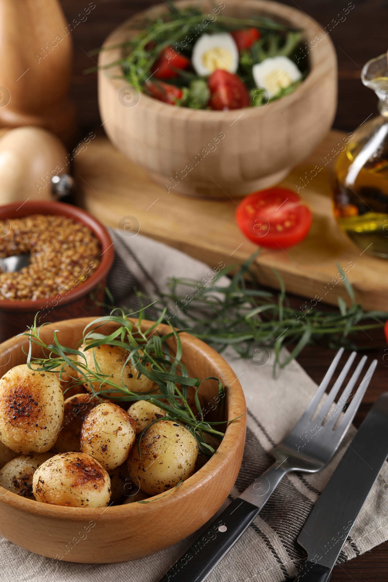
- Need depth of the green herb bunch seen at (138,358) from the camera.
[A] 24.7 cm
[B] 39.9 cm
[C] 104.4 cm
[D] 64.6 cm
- [B] 39.9 cm
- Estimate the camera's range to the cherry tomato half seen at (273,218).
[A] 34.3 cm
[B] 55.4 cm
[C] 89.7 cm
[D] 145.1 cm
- [B] 55.4 cm
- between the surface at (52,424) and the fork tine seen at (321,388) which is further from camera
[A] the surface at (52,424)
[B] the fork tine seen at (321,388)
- [B] the fork tine seen at (321,388)
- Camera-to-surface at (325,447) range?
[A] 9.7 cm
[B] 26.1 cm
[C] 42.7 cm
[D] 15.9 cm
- [C] 42.7 cm
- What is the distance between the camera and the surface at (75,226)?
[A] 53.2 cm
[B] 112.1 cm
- [A] 53.2 cm
